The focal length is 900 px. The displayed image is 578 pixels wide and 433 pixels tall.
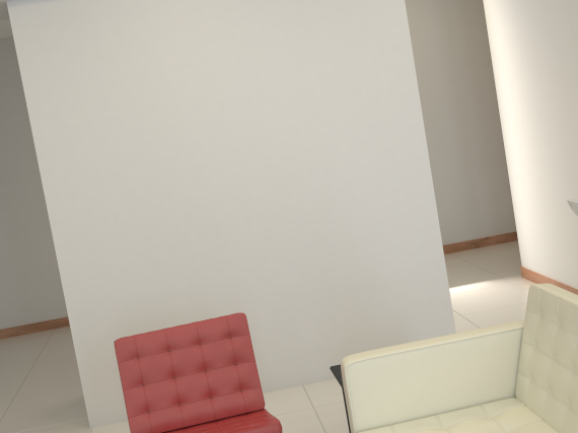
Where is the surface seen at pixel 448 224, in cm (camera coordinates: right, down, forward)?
(170, 8, 957)

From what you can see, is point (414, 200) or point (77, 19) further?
point (414, 200)

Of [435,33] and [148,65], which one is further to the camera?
[435,33]

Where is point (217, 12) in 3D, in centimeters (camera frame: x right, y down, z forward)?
(-45, -130, 566)

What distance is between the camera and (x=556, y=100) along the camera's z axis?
6.59m

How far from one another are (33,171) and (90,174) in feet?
11.7

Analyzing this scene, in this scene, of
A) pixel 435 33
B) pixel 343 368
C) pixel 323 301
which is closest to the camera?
pixel 343 368

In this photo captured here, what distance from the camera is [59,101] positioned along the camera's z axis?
560 cm

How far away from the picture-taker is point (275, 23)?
18.8ft

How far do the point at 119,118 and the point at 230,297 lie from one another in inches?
53.6

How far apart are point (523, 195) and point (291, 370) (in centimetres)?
281

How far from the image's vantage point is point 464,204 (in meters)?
9.57

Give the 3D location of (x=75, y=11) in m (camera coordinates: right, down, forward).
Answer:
(-1.33, -1.28, 5.56)

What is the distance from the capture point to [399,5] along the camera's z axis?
5.81 metres

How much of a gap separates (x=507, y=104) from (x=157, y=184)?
10.9 ft

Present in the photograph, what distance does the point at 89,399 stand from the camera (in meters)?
5.82

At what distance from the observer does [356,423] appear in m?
3.82

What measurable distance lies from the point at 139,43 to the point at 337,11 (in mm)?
1282

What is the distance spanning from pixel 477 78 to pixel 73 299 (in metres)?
5.38

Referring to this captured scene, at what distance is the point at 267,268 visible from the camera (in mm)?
5876

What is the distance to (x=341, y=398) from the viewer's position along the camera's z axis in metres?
5.61

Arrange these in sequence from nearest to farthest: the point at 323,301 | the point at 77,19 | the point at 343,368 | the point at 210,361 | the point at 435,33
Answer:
the point at 343,368 < the point at 210,361 < the point at 77,19 < the point at 323,301 < the point at 435,33

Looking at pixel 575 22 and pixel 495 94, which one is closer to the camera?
pixel 575 22
